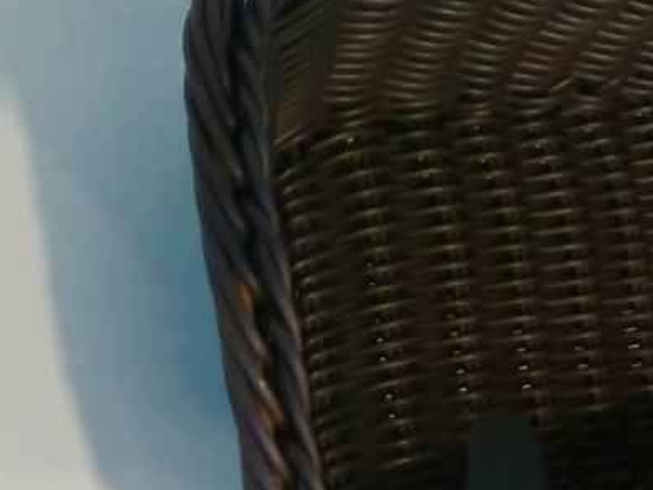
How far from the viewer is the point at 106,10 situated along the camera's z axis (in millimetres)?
174

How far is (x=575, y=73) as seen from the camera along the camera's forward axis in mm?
182

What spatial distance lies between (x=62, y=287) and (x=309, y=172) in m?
0.054

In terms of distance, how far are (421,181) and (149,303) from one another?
6.2 centimetres

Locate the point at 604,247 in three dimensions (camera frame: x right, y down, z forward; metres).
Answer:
(0.064, 0.001, 0.194)

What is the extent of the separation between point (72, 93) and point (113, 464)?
0.247ft

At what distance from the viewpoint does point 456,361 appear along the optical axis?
187 mm

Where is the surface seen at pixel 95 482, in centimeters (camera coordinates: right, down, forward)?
(-4.6, 4.7, 18.0)

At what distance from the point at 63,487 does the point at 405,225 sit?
8.6 centimetres

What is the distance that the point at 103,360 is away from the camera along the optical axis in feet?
0.586

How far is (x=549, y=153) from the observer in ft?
0.621

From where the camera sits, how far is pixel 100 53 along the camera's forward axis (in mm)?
174

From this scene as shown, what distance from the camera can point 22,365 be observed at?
175mm

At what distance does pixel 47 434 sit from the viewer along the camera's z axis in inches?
6.97
